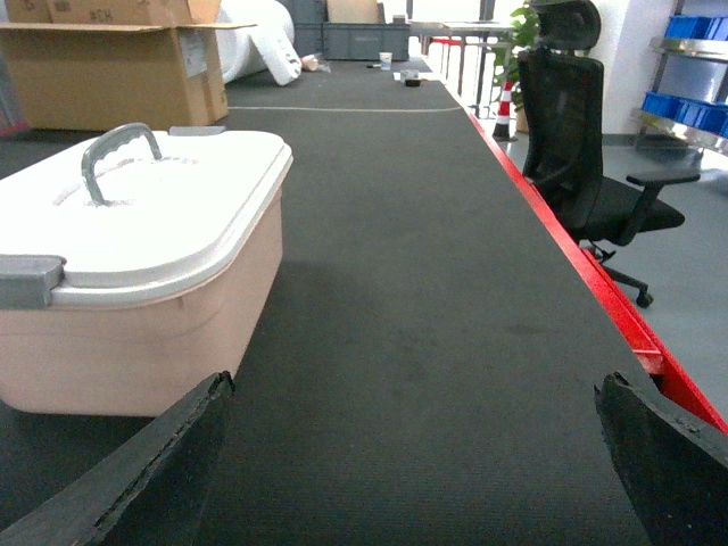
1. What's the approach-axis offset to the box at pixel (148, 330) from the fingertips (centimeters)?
I'd say 15.7 centimeters.
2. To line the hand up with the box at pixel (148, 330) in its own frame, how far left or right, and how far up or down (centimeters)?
Shift 15.4 centimeters to the left and 10.1 centimeters down.
